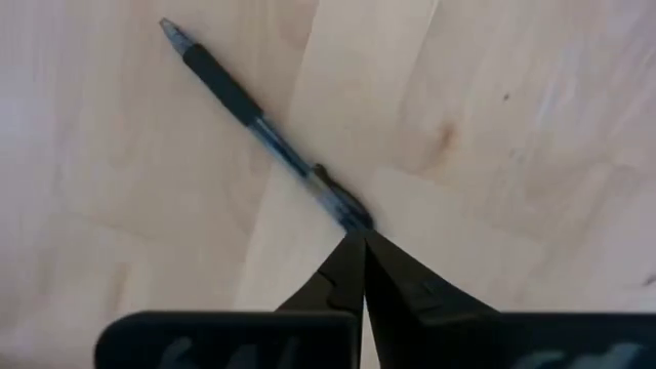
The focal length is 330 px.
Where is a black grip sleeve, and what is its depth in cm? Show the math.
Pixel: (199, 59)
Endpoints: (189, 49), (254, 119)
Span in the image = √((254 − 189)² + (119 − 49)²) = 96 px
Real span ≈ 3.8 cm
Depth = focal length × real span ÷ span in the image = 330 × 3.8 ÷ 96 = 13.1 cm
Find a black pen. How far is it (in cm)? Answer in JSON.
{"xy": [342, 205], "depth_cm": 15.3}
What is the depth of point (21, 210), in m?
0.16
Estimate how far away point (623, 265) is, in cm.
16.2
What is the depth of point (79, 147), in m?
0.15
